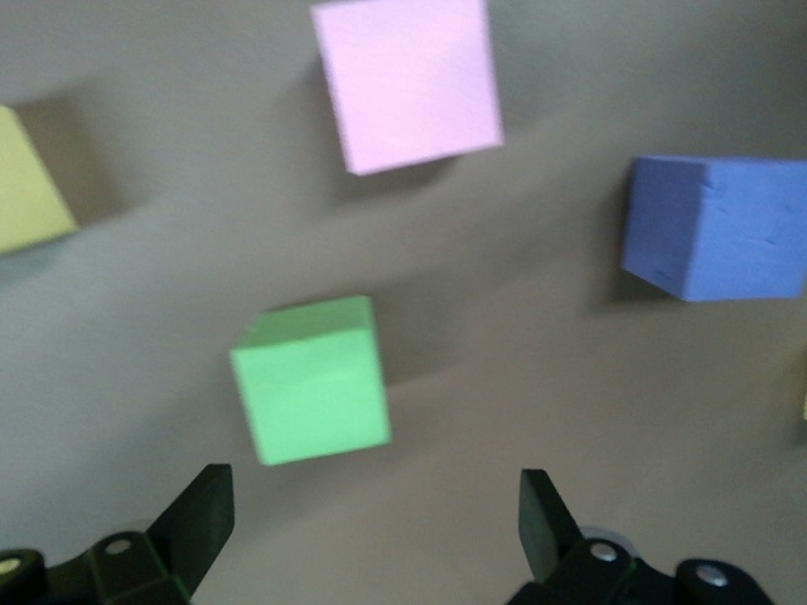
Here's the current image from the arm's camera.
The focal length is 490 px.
Between the yellow block seen at x=34, y=214 and the green block seen at x=307, y=366, the one farther from the gripper's fingertips is the yellow block.
Considering the cube seen at x=715, y=232 and the pale pink block seen at x=407, y=62, the object closer to the gripper's fingertips is the pale pink block.
